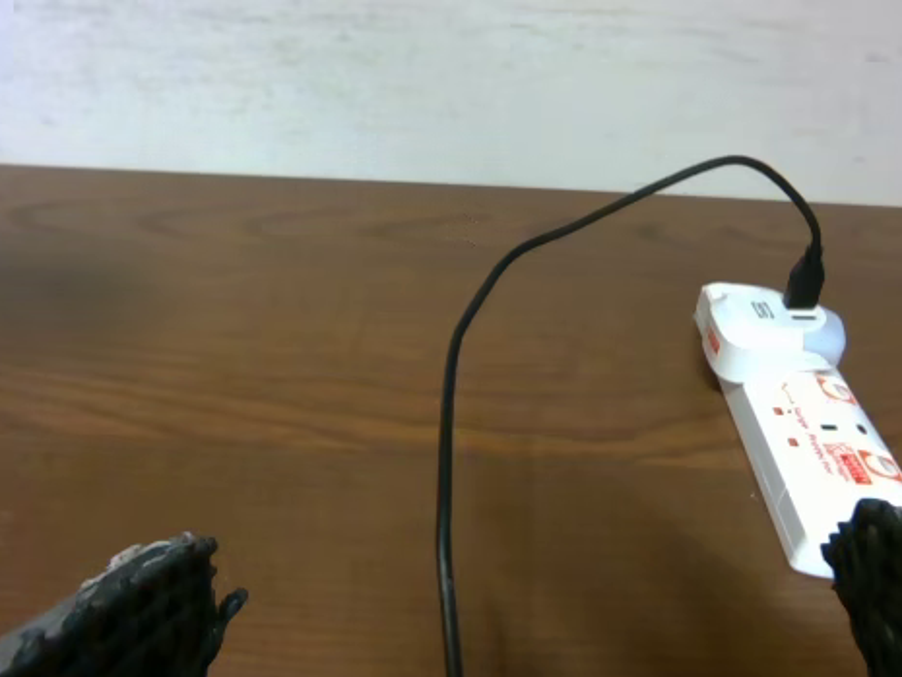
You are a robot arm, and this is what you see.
Query: For alignment with the white adapter, what lateral step should the arm take?
Result: right: 14.1 centimeters
Query: How far should the end effector advance along its axis to be level with the white adapter?
Result: about 16.8 centimeters
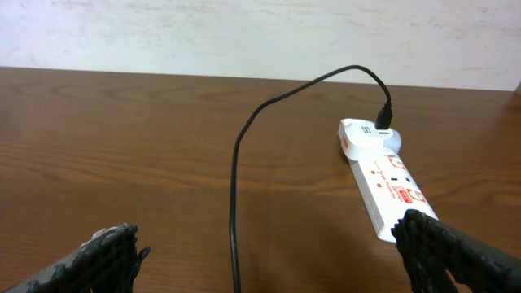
Query: For alignment with the white adapter, what lateral step should the arm take?
Result: right: 14.1 centimeters
Query: How far should the end effector advance along its axis to be level with the white adapter?
Result: about 16.8 centimeters
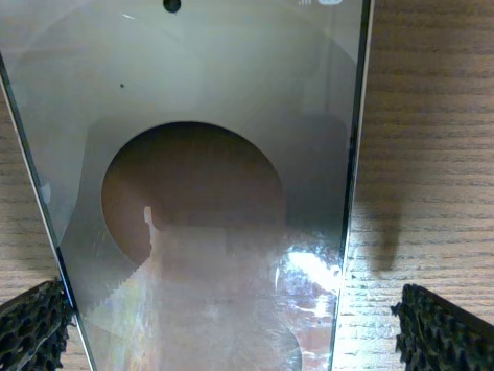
Query: For alignment with the phone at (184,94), what lateral step should the arm take?
Result: left: 1.3 centimeters
Query: How far should the end effector advance along its axis to be level with the phone?
Result: about 1.0 centimeters
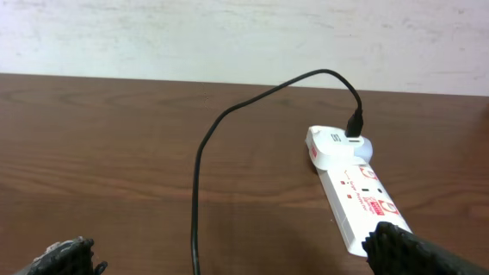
Query: For alignment with the white adapter, what lateral step should the arm take?
Result: right: 14.1 centimeters
Query: How far should the end effector advance along its axis to be level with the white adapter?
Result: about 16.8 centimeters
